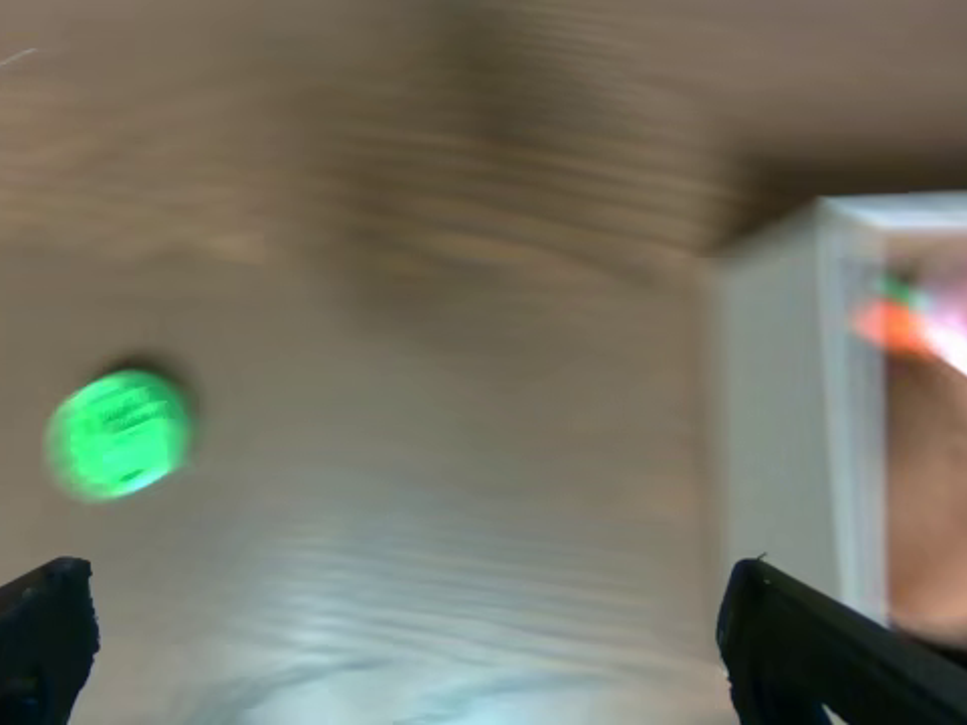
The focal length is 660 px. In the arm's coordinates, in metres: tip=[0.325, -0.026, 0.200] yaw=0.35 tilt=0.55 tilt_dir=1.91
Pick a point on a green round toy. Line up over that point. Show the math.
Green round toy: at (121, 423)
Going straight down, the gripper lands at: (391, 478)
Error right in the image: about -0.118 m
Error up in the image: about 0.024 m
Image right, in the arm's axes = (cos(yaw), sin(yaw)) = (cos(0.35), sin(0.35)) = (0.939, 0.343)
Image up, in the arm's axes = (-sin(yaw), cos(yaw)) = (-0.343, 0.939)
Move = error right * image right + error up * image up = -0.118 * (0.939, 0.343) + 0.024 * (-0.343, 0.939) = (-0.119, -0.018) m
Goal = tip + move = (0.325, -0.026) + (-0.119, -0.018) = (0.206, -0.044) m
Length of the move = sqrt((-0.119)^2 + (-0.018)^2) = 0.120 m
Already lined up (within 0.02 m)? 0.120 >= 0.02, so no
